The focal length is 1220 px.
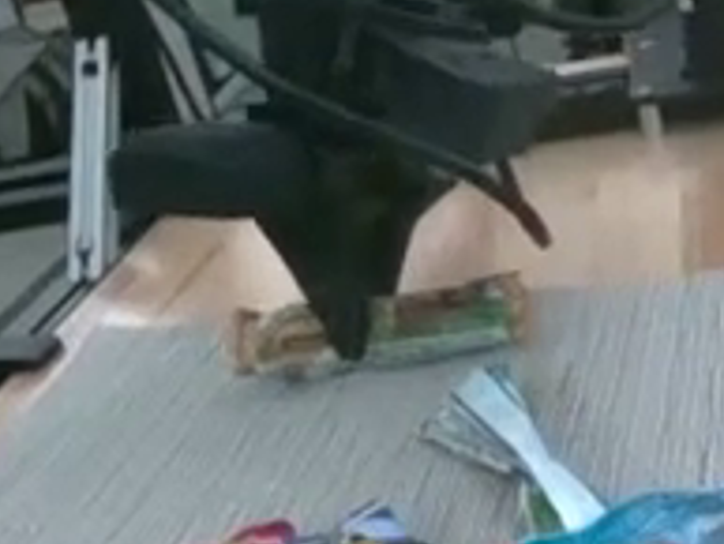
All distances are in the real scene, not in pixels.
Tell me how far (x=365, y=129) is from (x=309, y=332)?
0.124m

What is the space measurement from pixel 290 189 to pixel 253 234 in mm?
293

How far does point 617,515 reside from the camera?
0.323 meters

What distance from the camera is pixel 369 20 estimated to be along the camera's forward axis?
0.443 metres

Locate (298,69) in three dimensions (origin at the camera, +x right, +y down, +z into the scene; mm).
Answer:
(-21, -72, 457)

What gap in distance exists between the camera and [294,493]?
1.436 feet

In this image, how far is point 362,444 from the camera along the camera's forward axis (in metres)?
0.460

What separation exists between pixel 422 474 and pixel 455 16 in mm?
169

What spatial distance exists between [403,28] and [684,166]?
0.828ft

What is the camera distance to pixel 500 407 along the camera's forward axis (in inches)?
16.28

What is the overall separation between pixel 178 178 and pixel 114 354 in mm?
206

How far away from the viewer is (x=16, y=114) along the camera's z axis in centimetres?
425.6

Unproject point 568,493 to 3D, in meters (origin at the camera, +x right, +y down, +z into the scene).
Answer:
(0.063, 0.068, 0.364)

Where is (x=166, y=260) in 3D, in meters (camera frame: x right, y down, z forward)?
(-0.105, -0.005, 0.713)

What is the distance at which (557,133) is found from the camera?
738 mm

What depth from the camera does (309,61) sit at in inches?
17.89

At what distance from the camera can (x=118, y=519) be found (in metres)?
0.455
